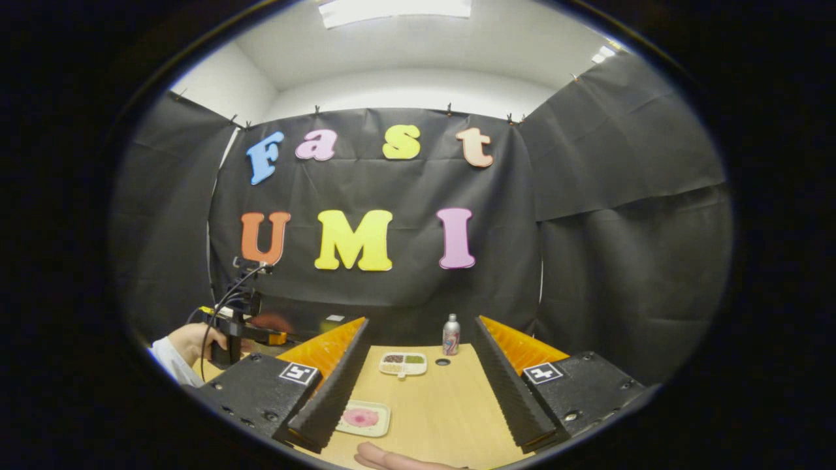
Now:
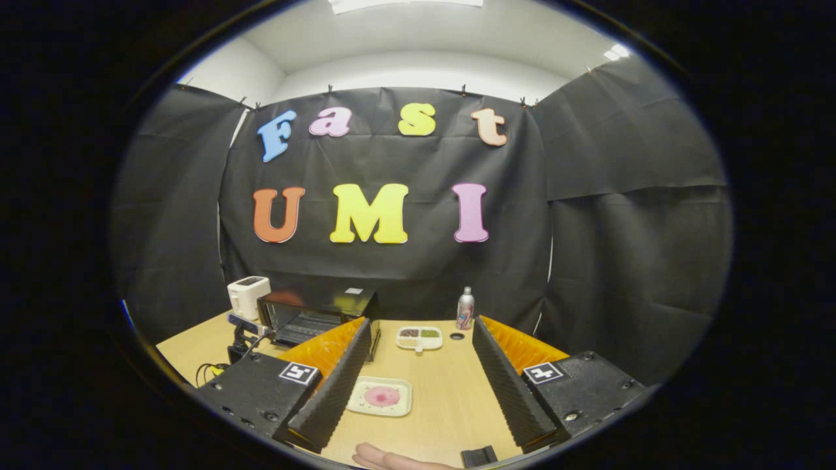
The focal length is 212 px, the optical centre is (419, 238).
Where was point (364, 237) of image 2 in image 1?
[349, 265]
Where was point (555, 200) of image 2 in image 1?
[544, 221]
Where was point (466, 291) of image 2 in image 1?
[451, 318]
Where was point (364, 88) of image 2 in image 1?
[350, 109]
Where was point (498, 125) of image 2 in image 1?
[483, 145]
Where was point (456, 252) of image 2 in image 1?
[441, 278]
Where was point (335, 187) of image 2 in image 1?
[320, 213]
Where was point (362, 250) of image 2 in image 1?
[346, 277]
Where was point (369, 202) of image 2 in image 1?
[354, 229]
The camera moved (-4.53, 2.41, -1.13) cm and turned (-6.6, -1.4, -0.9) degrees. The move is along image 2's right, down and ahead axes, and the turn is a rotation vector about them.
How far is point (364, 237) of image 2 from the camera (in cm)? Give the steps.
In image 1: (349, 265)
Lens distortion: small
Corrected for the turn = (349, 265) rotated by (6.6, 1.4, 0.9) degrees = (355, 239)
Shift in x = 355 - 364 = -9 px, too small to triangulate
Depth ≈ 90.1 cm
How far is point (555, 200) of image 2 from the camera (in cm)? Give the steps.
In image 1: (544, 221)
Lens distortion: too large to triangulate
Depth ≈ 87.8 cm
